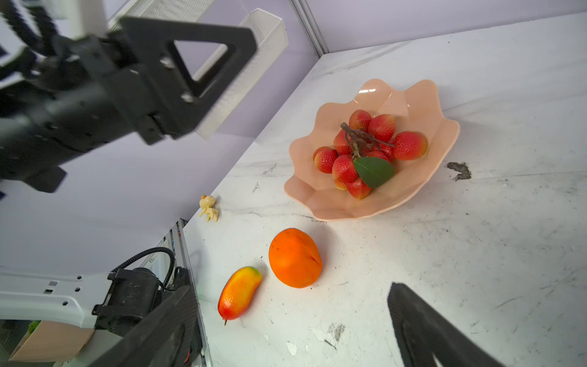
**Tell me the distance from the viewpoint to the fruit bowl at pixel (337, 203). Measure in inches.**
12.6 inches

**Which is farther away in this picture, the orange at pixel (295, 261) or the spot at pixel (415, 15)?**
the spot at pixel (415, 15)

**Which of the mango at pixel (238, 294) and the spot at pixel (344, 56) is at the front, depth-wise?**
the mango at pixel (238, 294)

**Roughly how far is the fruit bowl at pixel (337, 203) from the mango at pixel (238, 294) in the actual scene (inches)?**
8.0 inches

